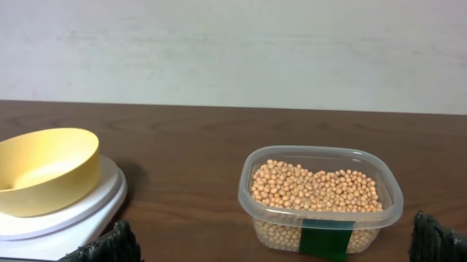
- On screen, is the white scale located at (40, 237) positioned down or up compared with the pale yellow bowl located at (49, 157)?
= down
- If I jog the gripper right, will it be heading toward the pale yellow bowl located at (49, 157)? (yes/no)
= No.
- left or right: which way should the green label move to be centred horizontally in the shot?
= left
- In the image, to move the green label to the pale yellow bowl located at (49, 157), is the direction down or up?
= up
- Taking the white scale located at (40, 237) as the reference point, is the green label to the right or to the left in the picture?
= right
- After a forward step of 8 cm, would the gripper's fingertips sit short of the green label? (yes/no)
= Yes.
